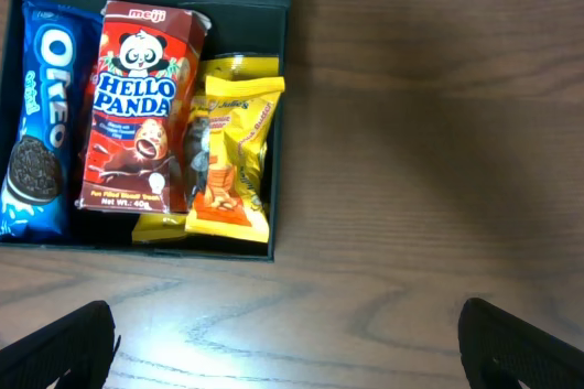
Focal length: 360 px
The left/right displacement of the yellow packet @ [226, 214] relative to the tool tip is 37 mm to the left.
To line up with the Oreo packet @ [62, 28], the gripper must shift left.
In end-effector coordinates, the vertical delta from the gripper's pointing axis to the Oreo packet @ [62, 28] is 76 mm up.
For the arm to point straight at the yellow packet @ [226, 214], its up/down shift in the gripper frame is 39 mm down.
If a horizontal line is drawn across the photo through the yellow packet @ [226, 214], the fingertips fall below it.
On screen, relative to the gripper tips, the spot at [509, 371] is lower.
